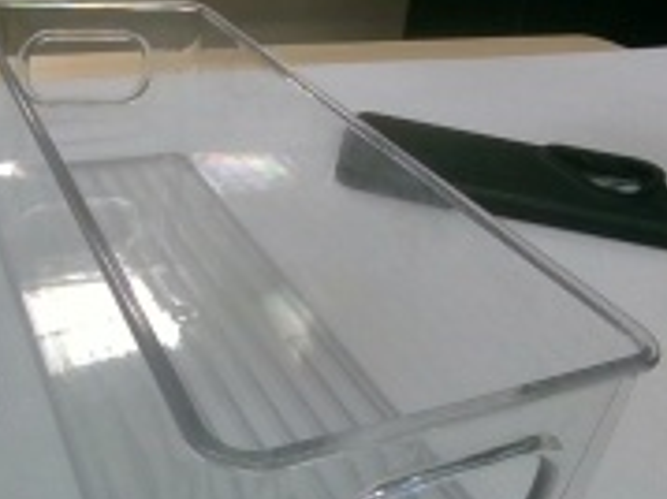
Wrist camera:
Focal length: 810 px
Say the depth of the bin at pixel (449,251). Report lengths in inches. Somewhere near 8.4 in.
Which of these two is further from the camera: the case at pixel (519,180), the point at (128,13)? The case at pixel (519,180).
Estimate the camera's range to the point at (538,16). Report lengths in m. About 1.672 m.
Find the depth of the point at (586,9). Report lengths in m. Roughly 1.580 m.
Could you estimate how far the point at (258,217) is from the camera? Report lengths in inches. Depth: 12.3 in.
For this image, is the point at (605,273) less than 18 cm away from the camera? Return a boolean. False
